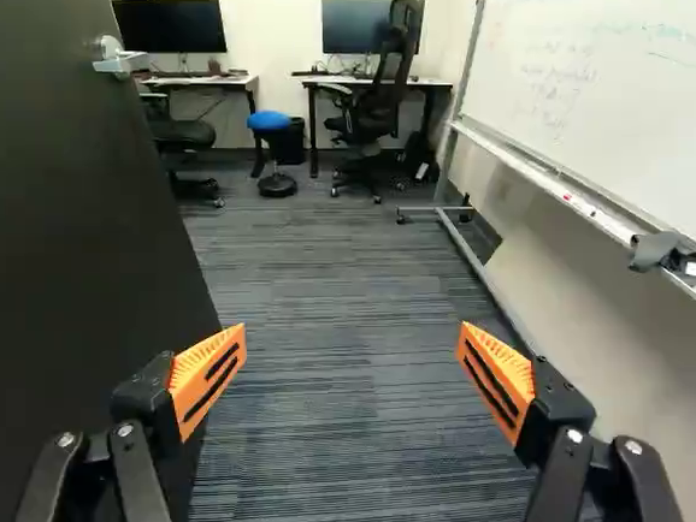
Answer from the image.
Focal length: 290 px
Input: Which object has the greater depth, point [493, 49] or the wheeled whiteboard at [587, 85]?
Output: Point [493, 49].
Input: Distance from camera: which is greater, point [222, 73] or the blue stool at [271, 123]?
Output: Point [222, 73].
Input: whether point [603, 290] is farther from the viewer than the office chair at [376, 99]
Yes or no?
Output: No.
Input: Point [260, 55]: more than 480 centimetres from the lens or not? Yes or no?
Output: No.
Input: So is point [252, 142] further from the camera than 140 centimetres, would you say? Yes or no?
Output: Yes.
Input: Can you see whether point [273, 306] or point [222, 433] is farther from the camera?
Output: Point [273, 306].
